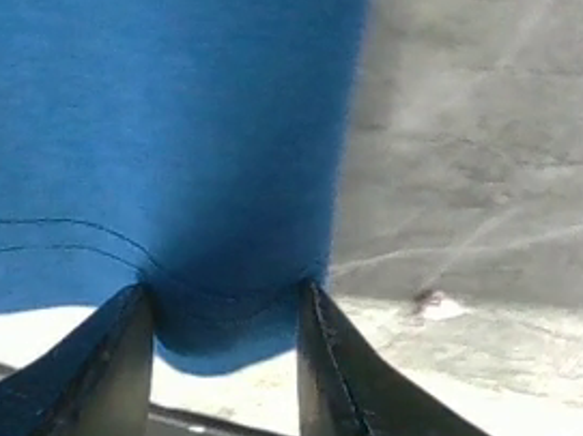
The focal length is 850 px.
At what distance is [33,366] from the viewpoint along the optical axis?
0.106 m

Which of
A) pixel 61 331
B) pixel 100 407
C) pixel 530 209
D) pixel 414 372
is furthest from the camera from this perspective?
pixel 61 331

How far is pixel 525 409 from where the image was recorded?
17.5 cm

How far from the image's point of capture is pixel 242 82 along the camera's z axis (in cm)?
11.3

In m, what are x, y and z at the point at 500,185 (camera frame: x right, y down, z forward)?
(0.030, -0.005, 0.124)

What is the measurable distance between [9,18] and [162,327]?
7.0cm

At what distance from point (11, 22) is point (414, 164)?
0.060m

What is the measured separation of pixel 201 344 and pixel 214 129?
5.5 centimetres

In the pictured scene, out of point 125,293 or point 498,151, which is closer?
point 498,151

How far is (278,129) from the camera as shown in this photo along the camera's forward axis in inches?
4.71

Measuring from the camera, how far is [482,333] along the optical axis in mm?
156

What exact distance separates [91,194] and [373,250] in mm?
48

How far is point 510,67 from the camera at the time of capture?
0.107 meters

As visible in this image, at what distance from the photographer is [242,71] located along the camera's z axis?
0.112 meters

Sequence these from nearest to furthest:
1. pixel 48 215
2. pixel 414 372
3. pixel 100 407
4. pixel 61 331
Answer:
pixel 100 407 → pixel 48 215 → pixel 414 372 → pixel 61 331

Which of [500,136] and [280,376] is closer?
[500,136]

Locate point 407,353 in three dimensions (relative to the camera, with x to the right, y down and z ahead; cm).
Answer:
(2.3, 2.6, 16.8)

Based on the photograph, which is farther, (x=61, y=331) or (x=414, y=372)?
(x=61, y=331)

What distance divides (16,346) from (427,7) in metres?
0.146

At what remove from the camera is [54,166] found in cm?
13.7

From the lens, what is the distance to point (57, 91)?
123 millimetres

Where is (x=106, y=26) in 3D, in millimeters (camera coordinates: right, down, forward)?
(-25, -25, 111)
